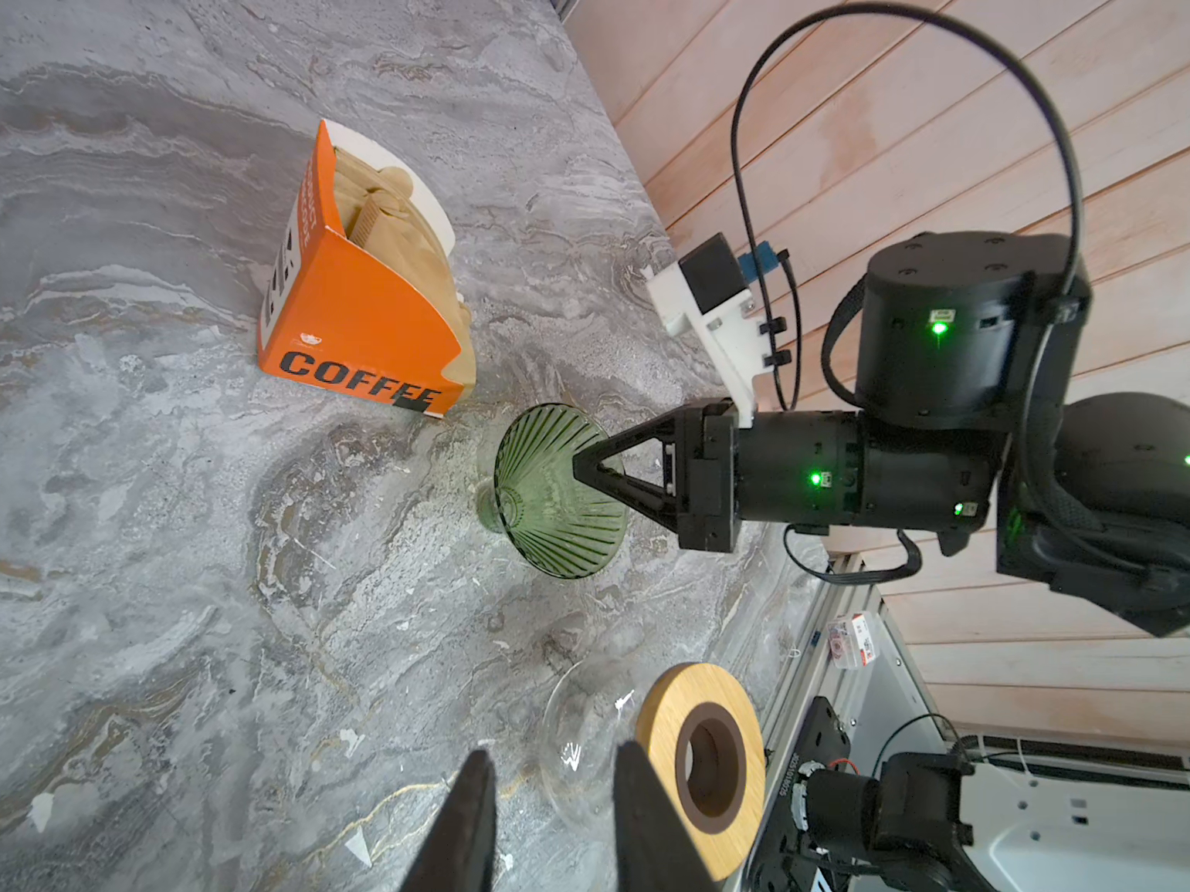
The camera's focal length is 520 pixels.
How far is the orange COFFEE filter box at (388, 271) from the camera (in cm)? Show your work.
True size ≈ 11.8 cm
Edges: (354, 395), (416, 175)
Size in pixels = √((416 − 354)² + (395 − 175)²) = 229 px
Depth = focal length × true size / size in pixels = 520 × 11.8 / 229 = 26.8 cm
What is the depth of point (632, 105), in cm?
60.0
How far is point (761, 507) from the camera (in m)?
0.27
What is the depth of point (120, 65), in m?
0.28
